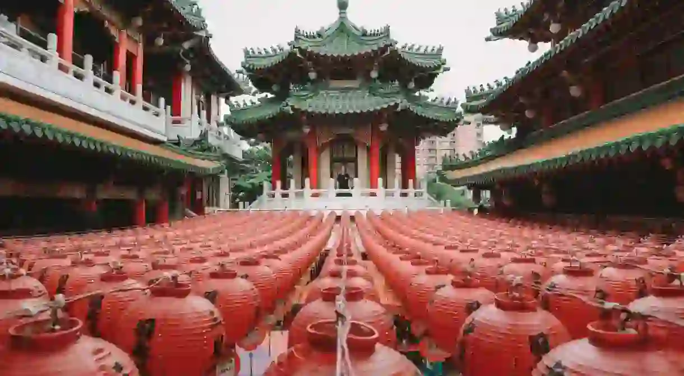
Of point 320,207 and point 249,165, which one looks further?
point 249,165

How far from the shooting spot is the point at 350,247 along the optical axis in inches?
239

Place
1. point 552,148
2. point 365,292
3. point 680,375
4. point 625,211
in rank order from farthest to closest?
point 552,148 → point 625,211 → point 365,292 → point 680,375

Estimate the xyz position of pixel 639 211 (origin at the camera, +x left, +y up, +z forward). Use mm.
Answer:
(-4552, -360, 7871)

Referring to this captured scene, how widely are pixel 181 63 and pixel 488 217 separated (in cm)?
1032

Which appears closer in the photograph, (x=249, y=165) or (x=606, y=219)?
(x=606, y=219)

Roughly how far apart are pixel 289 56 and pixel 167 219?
873cm

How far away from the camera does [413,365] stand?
179 cm

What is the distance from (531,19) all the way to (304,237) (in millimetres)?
9482

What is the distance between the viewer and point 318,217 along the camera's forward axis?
42.7 feet

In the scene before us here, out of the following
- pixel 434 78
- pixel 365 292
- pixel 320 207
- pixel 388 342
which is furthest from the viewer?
pixel 434 78

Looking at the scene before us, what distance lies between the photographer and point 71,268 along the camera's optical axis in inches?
137

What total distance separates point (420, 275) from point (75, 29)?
11.0m

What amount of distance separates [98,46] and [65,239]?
7837 mm

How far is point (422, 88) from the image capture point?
2114 cm

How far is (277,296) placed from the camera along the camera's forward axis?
421 cm

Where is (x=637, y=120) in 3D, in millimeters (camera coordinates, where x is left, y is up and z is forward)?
(-4298, 988, 7488)

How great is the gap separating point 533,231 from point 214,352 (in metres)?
6.41

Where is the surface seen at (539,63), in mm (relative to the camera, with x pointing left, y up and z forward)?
(-3951, 2496, 10312)

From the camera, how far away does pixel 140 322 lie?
239cm

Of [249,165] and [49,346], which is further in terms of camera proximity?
[249,165]

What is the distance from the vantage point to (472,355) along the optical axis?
7.54ft

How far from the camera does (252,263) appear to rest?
13.0ft
